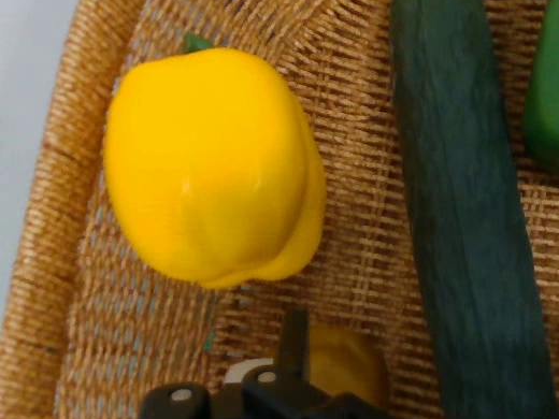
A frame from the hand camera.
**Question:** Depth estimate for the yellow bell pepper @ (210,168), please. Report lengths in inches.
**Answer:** The camera is 8.1 in from the yellow bell pepper @ (210,168).

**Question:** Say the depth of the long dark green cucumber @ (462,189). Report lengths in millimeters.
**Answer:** 211 mm.

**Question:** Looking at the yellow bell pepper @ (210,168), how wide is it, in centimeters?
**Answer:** 7.3 cm or so.

